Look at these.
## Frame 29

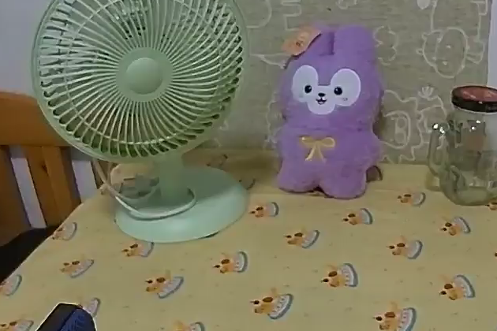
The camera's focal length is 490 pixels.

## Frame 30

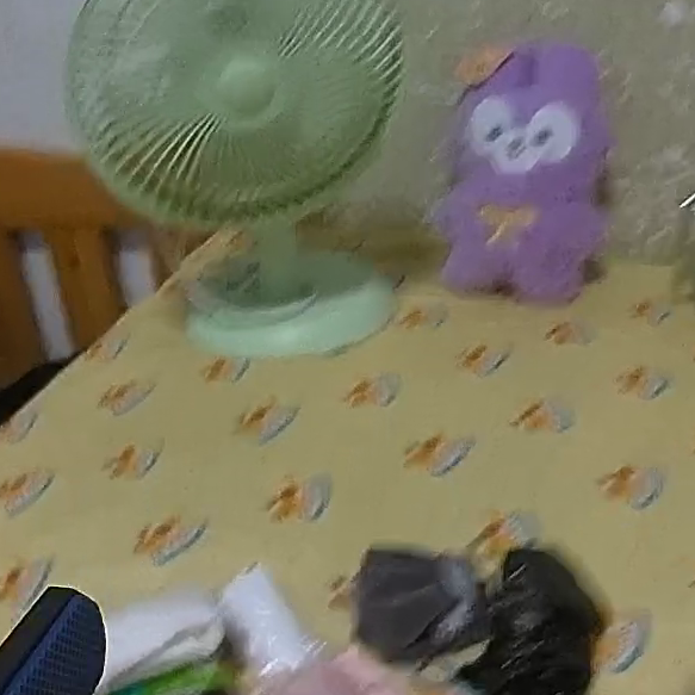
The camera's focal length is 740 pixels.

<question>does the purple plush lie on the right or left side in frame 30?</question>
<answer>Right.</answer>
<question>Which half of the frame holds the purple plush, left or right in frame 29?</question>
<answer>Right.</answer>
